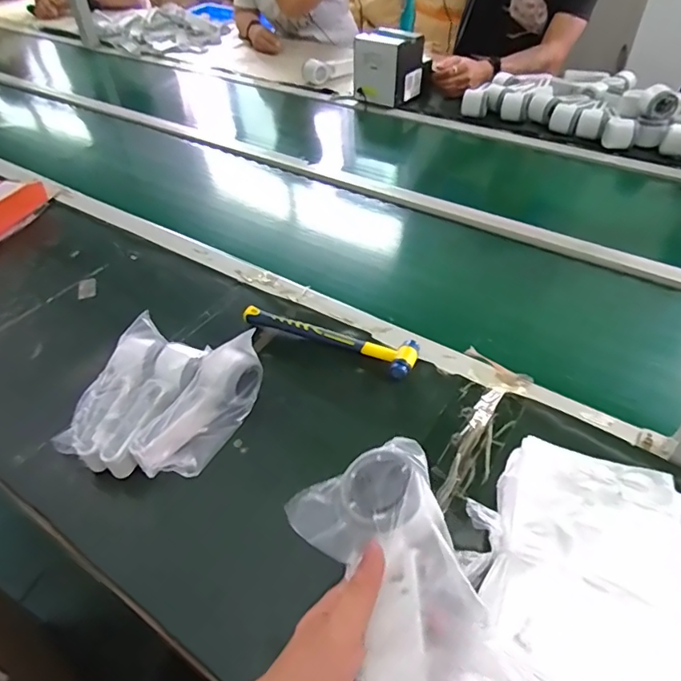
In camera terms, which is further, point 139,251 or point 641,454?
point 139,251

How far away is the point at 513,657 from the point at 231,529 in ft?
0.910

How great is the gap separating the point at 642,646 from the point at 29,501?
1.904ft

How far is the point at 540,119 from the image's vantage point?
44.30 inches

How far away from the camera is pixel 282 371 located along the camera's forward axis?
0.649 meters

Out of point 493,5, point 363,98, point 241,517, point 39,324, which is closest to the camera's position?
point 241,517

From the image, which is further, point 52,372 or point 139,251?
point 139,251

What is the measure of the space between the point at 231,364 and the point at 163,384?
0.294ft

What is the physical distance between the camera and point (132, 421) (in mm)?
546

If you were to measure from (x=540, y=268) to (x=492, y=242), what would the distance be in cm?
12.6

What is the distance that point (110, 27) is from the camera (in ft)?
5.512

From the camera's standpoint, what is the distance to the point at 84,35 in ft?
5.602

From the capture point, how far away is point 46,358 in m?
0.691

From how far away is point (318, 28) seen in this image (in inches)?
67.76

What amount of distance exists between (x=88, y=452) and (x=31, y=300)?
0.367 meters

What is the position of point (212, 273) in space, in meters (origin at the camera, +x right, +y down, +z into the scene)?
(-0.208, -0.109, 0.819)

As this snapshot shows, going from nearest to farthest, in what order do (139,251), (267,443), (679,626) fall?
(679,626), (267,443), (139,251)

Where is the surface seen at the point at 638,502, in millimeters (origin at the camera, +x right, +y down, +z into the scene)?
(262, 143, 443)

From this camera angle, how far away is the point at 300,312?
72.2 centimetres

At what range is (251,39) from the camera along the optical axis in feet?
5.302

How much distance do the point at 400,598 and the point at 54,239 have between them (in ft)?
2.840

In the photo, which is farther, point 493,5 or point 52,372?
point 493,5

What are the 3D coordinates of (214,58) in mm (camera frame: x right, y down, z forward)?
(-418, -932, 1664)
